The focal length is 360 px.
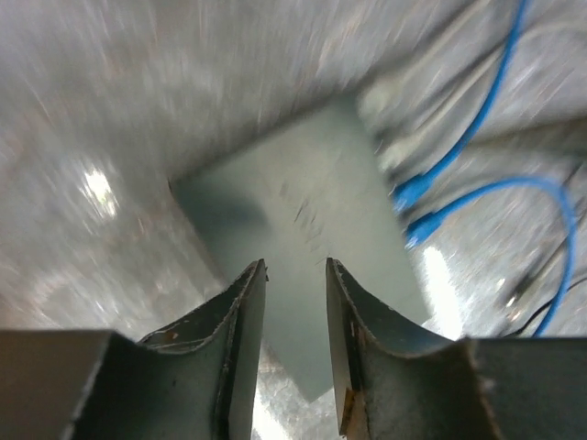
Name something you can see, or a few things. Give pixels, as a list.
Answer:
- switch (303, 183)

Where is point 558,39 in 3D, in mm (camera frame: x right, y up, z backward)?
(176, 123, -241)

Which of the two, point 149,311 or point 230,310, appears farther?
point 149,311

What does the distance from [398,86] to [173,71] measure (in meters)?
0.122

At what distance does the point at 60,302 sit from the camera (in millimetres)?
172

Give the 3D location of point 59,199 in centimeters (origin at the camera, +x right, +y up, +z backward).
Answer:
(-10.6, 1.0, -15.8)

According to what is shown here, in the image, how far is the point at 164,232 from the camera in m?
0.180

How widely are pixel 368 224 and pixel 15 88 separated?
17.2 cm

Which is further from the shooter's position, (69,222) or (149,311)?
(149,311)

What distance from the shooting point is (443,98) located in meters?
0.220

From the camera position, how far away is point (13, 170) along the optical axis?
0.148 m

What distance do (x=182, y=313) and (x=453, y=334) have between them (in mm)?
222

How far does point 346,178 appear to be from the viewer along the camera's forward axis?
19.0cm

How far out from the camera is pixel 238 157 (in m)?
0.164

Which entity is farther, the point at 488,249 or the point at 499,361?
the point at 488,249

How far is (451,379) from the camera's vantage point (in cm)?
3.8

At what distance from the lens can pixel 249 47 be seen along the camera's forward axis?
0.168 m

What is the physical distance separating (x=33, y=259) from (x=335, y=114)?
0.158 meters
